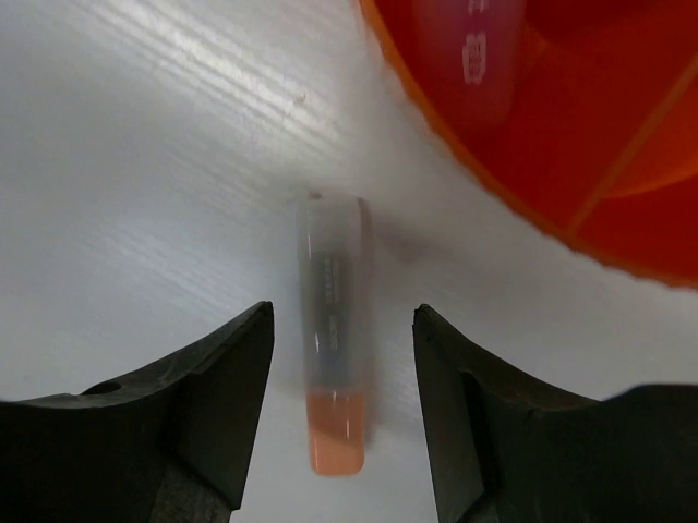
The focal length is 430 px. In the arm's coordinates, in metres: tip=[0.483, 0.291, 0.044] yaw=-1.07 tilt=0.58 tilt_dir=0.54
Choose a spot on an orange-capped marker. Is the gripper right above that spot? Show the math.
Orange-capped marker: pixel (333, 338)
Spot straight below the gripper: (344, 298)
Gap right in the picture ≈ -0.004 m
Gap up in the picture ≈ -0.016 m
Picture right, in the arm's axes = (cos(yaw), sin(yaw)) = (cos(-1.07), sin(-1.07)) = (0.480, -0.877)
Picture up, in the arm's axes = (-sin(yaw), cos(yaw)) = (0.877, 0.480)
Move = gap right × picture right + gap up × picture up = -0.004 × (0.480, -0.877) + (-0.016) × (0.877, 0.480) = (-0.016, -0.004) m
Goal = tip + move = (0.483, 0.291) + (-0.016, -0.004) = (0.467, 0.287) m
Length of the move = √((-0.016)² + (-0.004)²) = 0.016 m
Lined up (within 0.02 m)? 0.016 < 0.02, so yes
